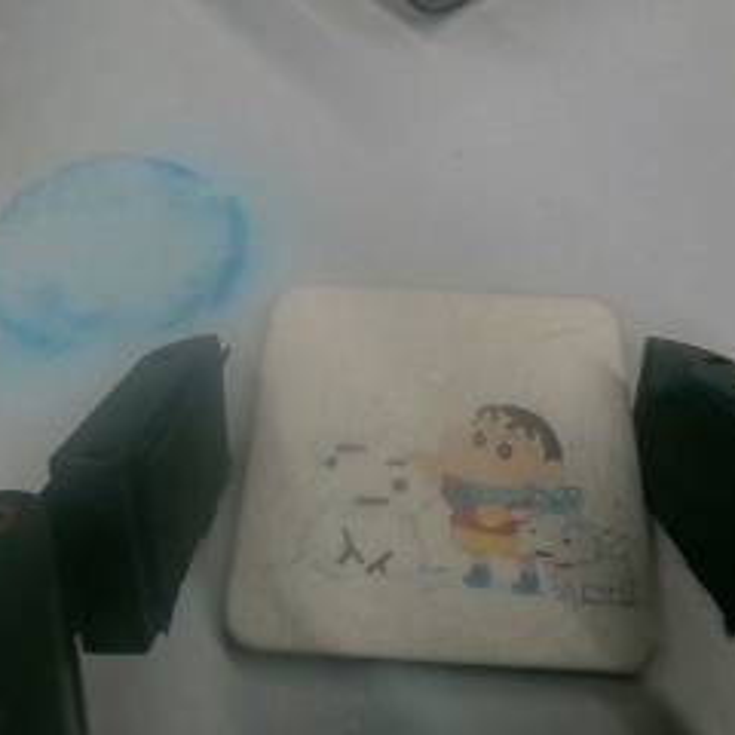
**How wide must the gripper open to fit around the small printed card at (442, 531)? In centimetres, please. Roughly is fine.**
5 centimetres

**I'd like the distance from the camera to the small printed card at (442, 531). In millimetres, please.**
95 millimetres

